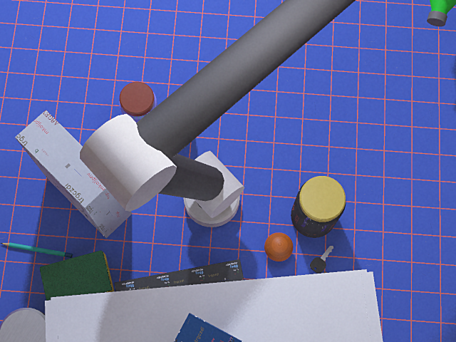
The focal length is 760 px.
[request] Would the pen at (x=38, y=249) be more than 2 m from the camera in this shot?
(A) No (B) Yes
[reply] (A)
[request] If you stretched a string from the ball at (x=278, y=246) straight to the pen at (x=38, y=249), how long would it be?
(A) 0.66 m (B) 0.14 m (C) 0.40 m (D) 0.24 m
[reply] (C)
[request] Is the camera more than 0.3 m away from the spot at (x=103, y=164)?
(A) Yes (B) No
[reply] (A)
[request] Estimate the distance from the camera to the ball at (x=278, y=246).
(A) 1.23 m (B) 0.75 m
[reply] (A)
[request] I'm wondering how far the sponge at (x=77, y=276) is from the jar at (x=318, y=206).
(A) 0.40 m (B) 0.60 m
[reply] (A)
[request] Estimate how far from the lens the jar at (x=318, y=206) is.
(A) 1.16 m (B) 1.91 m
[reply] (A)
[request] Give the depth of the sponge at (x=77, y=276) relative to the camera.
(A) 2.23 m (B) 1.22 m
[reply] (B)
